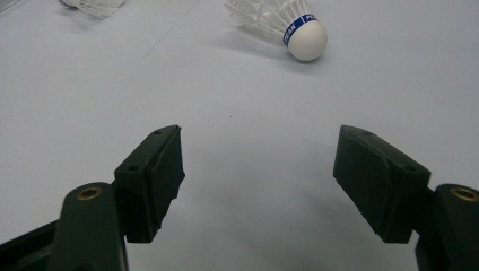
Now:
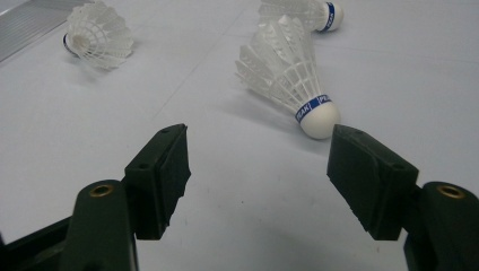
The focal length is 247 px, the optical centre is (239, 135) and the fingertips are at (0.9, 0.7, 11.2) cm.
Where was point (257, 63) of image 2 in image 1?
out of view
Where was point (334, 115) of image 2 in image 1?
[321, 34]
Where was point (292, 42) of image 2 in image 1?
out of view
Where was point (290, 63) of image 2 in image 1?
out of view
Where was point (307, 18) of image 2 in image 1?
out of view
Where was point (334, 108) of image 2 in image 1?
[320, 27]
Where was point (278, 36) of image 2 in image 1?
out of view
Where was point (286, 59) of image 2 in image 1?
out of view
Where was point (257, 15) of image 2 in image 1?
out of view
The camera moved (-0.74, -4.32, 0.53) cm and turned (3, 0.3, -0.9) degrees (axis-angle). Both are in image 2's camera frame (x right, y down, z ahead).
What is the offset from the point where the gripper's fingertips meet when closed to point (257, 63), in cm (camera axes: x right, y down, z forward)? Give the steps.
In image 1: out of view, so can't triangulate
Depth by eye: about 16.7 cm
Right of the camera = (x - centre x) * depth / focal length = (257 - 239) * 16.7 / 247 = 1.2 cm
Down from the camera = (y - centre y) * depth / focal length = (63 - 135) * 16.7 / 247 = -4.9 cm
Offset = (right, down, depth) - fingertips = (1.2, -4.9, 16.7) - (0.9, 0.7, 11.2) = (0.3, -5.6, 5.5) cm
Between the fingers? no
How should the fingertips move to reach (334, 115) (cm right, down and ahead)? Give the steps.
In image 1: (321, 34)
Lens distortion: small
With the camera's turn undone = (321, 34) rotated by (-3, -0.3, 0.9) degrees = (319, 50)
Disparity in y = 50 - 115 = -65 px
Pixels from centre = 50 - 135 = -85 px
Depth = (focal length * move down - pixels from centre * move ahead) / disparity = (247 * (-4.32) - (-85) * 0.53) / (-65) = (-1067.04 - (-45.05)) / (-65) = -1021.99 / (-65) = 15.7 cm
Right of the camera = (x - centre x) * depth / focal length = (334 - 239) * 15.7 / 247 = 6.0 cm
Down from the camera = (y - centre y) * depth / focal length = (115 - 135) * 15.7 / 247 = -1.3 cm
Offset = (right, down, depth) - fingertips = (6.0, -1.3, 15.7) - (0.9, 0.7, 11.2) = (5.1, -2.0, 4.5) cm
Between the fingers? no
